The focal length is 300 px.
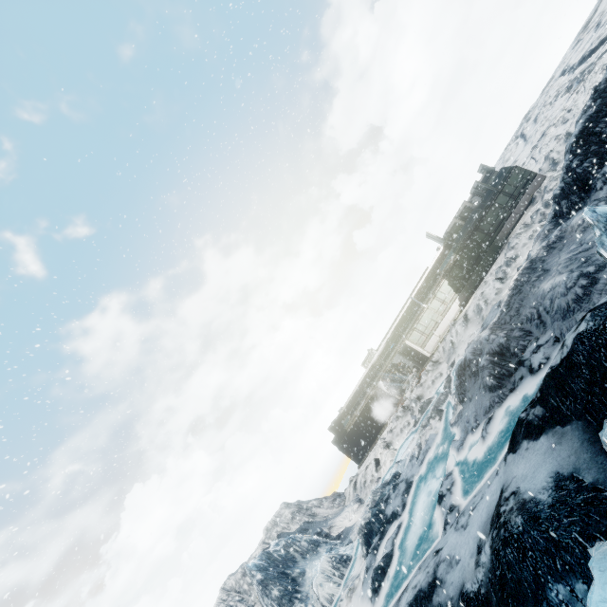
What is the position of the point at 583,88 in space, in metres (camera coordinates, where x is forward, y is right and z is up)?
(30.66, 28.31, 21.70)

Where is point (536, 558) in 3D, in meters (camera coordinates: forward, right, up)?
(5.65, 4.33, -4.74)

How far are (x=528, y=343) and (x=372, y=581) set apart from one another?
1188cm

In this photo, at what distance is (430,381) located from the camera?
25.6m

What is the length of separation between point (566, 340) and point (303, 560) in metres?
24.5

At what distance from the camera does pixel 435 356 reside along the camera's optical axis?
28.4 m

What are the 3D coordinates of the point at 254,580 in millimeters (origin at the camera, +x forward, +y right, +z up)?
(22656, -3646, -20709)

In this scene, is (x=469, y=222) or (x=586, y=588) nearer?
(x=586, y=588)

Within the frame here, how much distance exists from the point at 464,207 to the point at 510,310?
1988cm

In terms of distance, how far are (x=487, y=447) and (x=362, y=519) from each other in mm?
9813

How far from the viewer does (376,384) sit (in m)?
31.9

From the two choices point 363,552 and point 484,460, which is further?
point 363,552

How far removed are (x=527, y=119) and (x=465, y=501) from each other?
57713 millimetres

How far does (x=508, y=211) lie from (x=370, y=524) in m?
26.8

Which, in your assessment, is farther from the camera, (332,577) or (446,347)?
(446,347)

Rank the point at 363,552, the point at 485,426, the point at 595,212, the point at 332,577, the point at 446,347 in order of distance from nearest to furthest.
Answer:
1. the point at 595,212
2. the point at 485,426
3. the point at 363,552
4. the point at 332,577
5. the point at 446,347

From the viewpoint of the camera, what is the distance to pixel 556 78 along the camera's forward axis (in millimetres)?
44031

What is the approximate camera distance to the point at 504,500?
7.40 meters

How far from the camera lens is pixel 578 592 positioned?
487 centimetres

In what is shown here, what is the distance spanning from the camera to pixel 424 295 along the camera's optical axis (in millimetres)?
35844

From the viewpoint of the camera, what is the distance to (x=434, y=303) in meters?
29.2

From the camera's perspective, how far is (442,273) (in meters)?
29.5

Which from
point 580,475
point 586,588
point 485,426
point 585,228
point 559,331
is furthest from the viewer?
point 585,228
